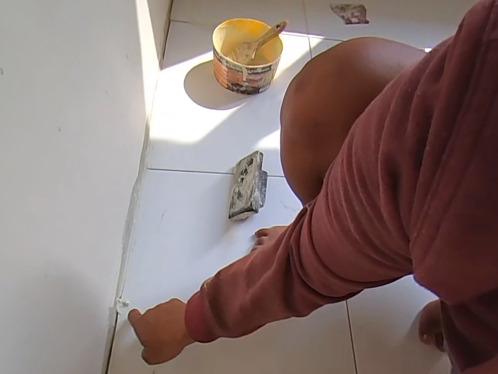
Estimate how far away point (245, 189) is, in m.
0.60
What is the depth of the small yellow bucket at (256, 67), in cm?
75.9
